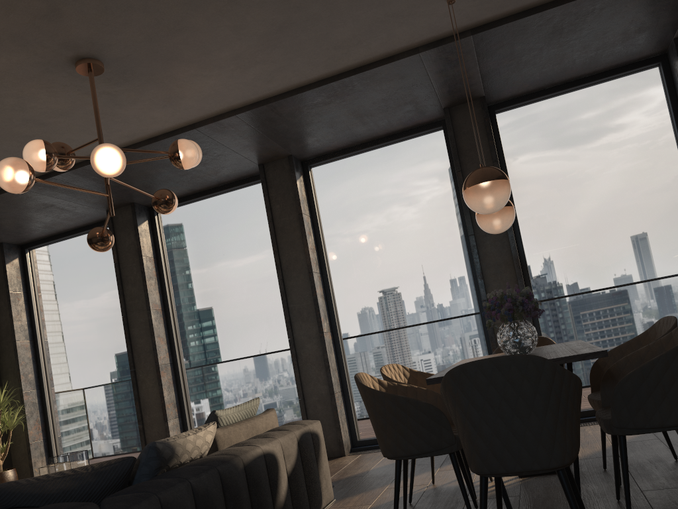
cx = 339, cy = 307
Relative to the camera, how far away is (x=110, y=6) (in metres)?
3.22

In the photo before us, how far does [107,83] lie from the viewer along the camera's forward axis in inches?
158

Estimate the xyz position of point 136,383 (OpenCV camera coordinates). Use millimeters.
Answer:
(-2211, 819, 6371)

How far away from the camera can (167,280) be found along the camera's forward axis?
661 centimetres

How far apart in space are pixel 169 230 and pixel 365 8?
375cm

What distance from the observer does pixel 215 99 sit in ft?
14.8

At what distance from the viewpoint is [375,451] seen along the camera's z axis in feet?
18.1

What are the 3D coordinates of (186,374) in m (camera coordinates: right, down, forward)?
(-1.70, 0.73, 6.51)

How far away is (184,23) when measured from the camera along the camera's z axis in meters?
3.50

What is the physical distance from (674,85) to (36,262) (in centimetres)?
709

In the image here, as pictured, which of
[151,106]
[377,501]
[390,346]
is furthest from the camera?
[390,346]

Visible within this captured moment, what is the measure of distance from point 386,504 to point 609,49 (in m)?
4.00

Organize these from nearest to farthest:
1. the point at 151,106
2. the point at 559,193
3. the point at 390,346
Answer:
the point at 151,106 < the point at 559,193 < the point at 390,346

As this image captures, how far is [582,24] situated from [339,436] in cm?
398

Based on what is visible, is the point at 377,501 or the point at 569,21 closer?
the point at 377,501

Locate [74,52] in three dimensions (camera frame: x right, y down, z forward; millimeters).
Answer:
(-1623, -1566, 3588)

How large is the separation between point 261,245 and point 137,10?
3.13 metres

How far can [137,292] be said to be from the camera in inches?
253

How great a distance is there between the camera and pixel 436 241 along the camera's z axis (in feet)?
18.6

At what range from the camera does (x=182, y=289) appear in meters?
6.55

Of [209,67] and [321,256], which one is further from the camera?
[321,256]

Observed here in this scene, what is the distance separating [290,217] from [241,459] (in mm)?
3564
